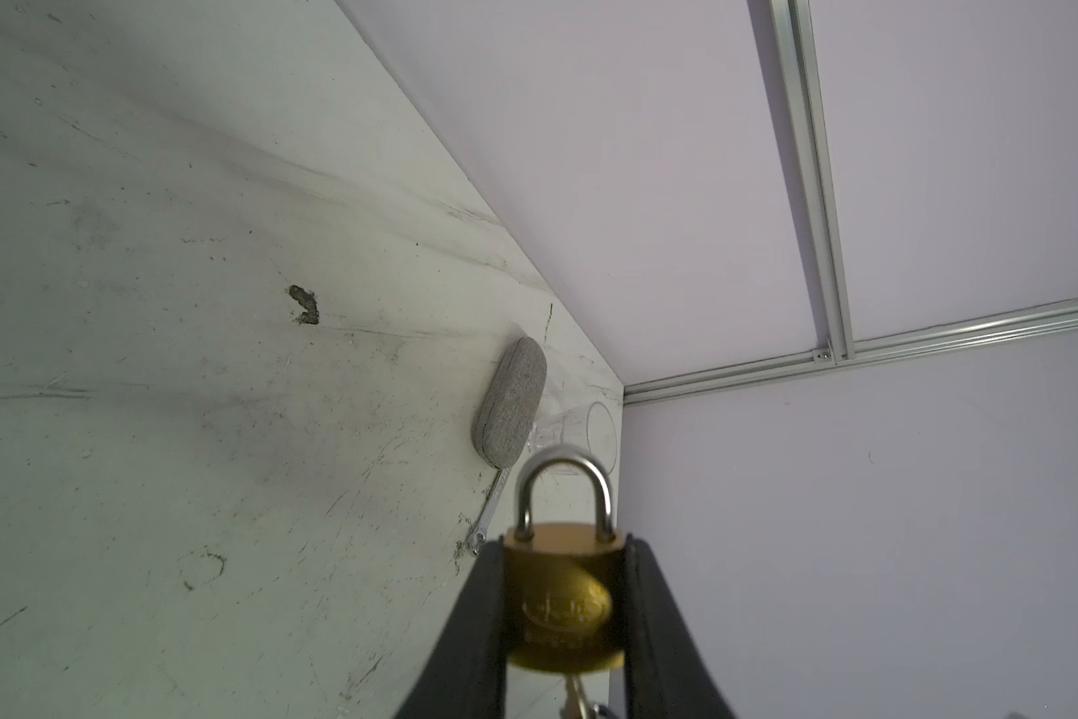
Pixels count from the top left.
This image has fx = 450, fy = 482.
Operator: how wide would u say the brass padlock is
Answer in inches. Round it. Just the number.
Robot: 1
Operator: Give the depth of the brass padlock relative to the camera. Answer in inches. Round it. Just the number.
Robot: 3
